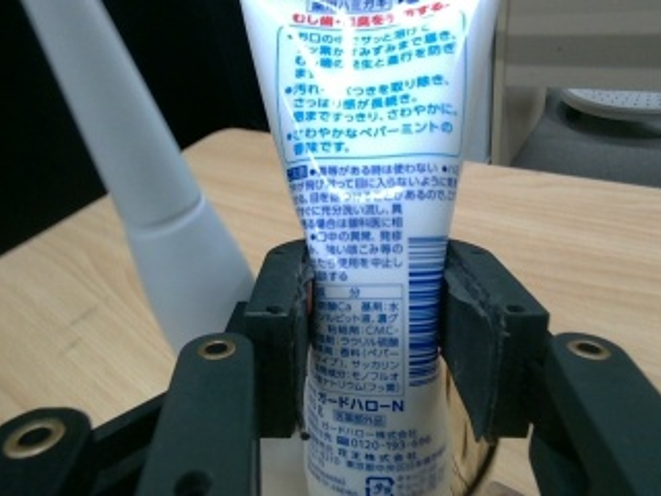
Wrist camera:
The spot at (298,94) is less than 5.3cm from camera, true?

No.

Tell me how far into the scene the white toothpaste tube at (368,195) sits, measured from the camera. Tell me briefly.

The distance between the lens and the white toothpaste tube at (368,195) is 8.8cm.

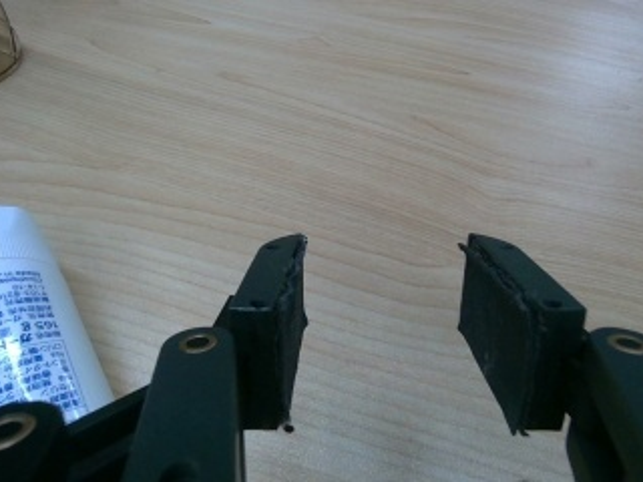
The spot at (137,233) is less than 14cm from camera, true?

No.

Tell me how far into the scene the spot at (451,296) sits, measured from the camera. Tell me briefly.

The distance between the lens and the spot at (451,296) is 17.0cm.

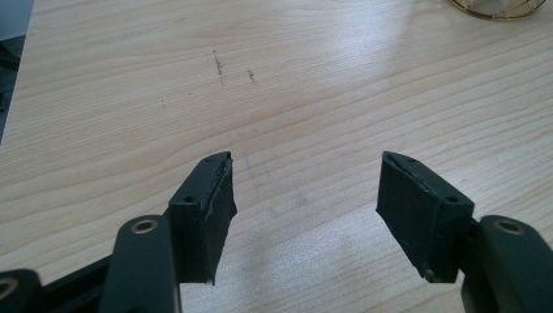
The table at (326,84) is less than 44cm from camera, true?

Yes.

Tell me how far into the scene the spot at (248,224) sits, measured from the camera. Tell me briefly.

The distance between the lens and the spot at (248,224) is 14.2cm.

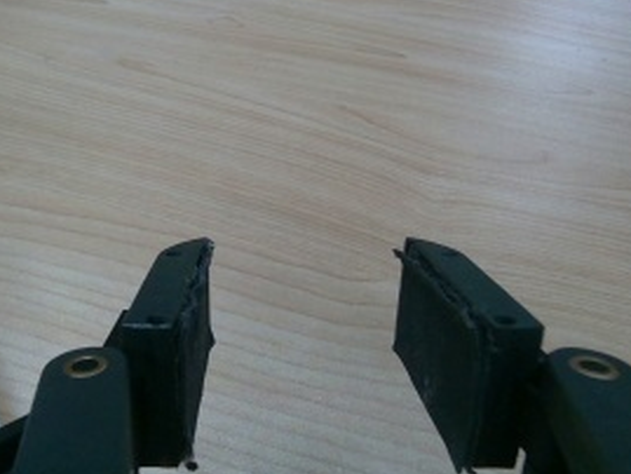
The spot at (310,245) is less than 40cm from camera, true?

Yes.

Tell me how far into the scene the spot at (500,324) sits, measured from the camera. Tell me briefly.

The distance between the lens and the spot at (500,324) is 7.4cm.

